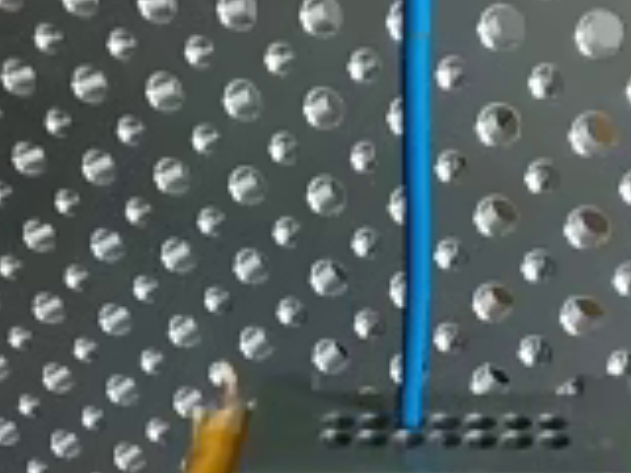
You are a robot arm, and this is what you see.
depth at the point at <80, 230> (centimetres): 30.2
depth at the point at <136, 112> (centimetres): 28.4
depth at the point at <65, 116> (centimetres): 29.6
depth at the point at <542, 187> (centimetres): 24.8
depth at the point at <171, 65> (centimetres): 27.6
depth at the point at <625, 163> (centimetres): 23.7
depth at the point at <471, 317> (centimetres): 26.3
